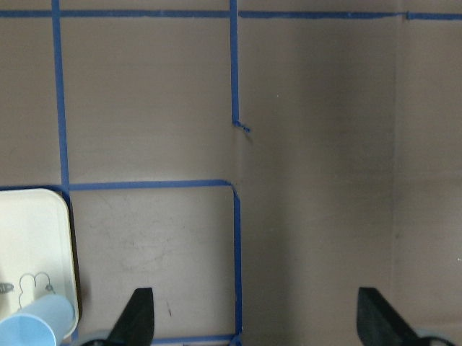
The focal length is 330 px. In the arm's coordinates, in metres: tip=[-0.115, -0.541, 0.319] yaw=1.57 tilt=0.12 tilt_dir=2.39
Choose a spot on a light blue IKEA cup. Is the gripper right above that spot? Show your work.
Light blue IKEA cup: pixel (31, 328)
Spot straight below the gripper: (225, 208)
Offset right in the picture ≈ -0.272 m
Offset up in the picture ≈ -0.155 m
Picture right, in the arm's axes = (cos(yaw), sin(yaw)) = (cos(1.57), sin(1.57)) = (0.001, 1.000)
Picture up, in the arm's axes = (-sin(yaw), cos(yaw)) = (-1.000, 0.001)
Move = offset right × picture right + offset up × picture up = -0.272 × (0.001, 1.000) + (-0.155) × (-1.000, 0.001) = (0.155, -0.272) m
Goal = tip + move = (-0.115, -0.541) + (0.155, -0.272) = (0.040, -0.813) m
Length of the move = √(0.155² + (-0.272)²) = 0.313 m
Lined up (within 0.02 m)? 0.313 ≥ 0.02, so no
